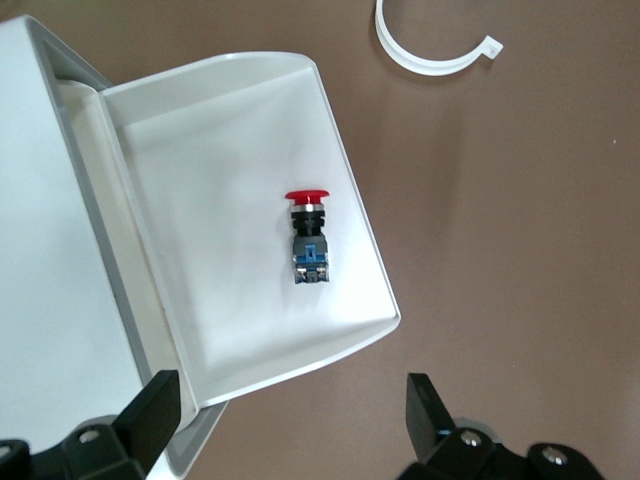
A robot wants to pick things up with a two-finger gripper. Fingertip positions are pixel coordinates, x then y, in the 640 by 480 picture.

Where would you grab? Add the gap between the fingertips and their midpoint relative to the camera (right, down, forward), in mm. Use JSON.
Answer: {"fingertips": [[282, 237], [338, 237]], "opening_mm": 50, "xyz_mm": [-11, -4, 347]}

